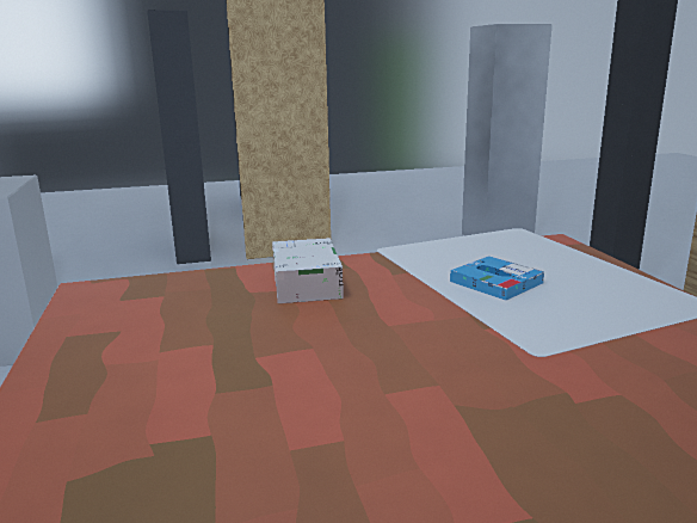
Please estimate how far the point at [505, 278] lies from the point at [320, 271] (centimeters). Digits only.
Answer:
20.7
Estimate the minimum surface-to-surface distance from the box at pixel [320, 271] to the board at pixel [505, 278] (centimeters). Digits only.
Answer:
13.0
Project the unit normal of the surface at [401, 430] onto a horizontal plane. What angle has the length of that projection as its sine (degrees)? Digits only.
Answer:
0
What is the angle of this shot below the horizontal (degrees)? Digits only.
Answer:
19
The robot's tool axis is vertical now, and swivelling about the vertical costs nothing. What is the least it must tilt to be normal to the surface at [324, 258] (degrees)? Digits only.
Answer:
0
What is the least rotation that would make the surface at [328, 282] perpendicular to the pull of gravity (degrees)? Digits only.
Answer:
90
